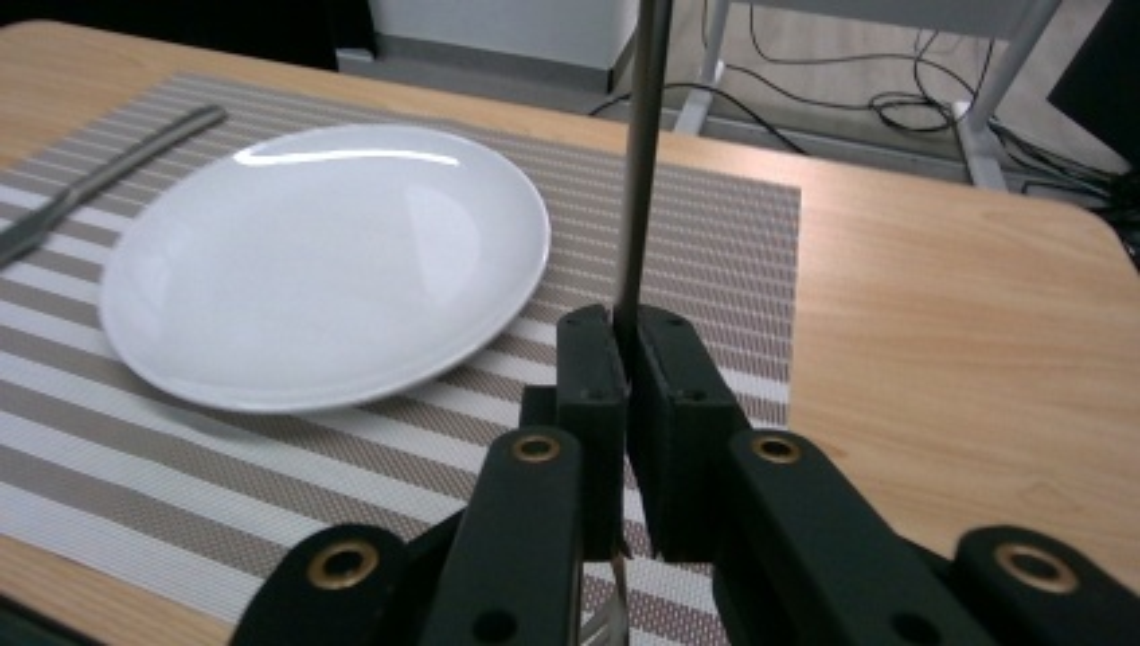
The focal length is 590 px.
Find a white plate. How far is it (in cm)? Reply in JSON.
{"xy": [329, 262], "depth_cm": 28.6}
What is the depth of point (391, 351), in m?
0.248
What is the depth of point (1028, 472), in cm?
22.3
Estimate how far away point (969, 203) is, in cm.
34.2
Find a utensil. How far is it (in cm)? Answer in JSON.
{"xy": [194, 122], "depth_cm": 37.3}
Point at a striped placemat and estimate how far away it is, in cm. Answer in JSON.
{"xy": [168, 491], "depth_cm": 20.8}
